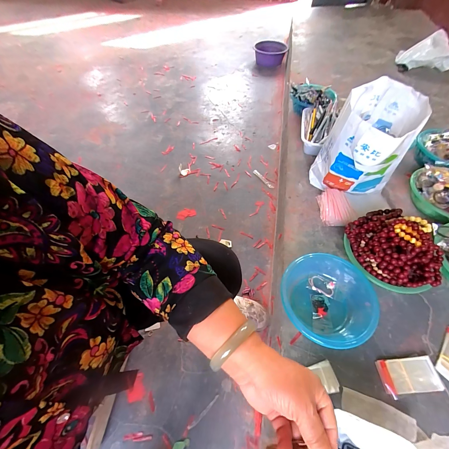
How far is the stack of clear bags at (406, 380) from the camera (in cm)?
50.9
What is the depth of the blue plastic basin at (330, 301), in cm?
57.6
